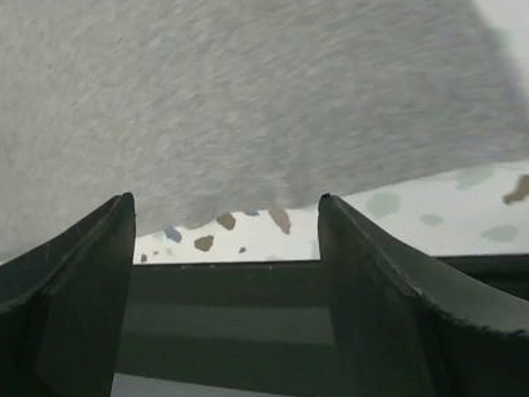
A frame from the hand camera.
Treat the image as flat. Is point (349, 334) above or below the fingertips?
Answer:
Below
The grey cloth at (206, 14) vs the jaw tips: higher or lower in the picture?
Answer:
Higher
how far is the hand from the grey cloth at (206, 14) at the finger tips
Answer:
Around 0.174 m
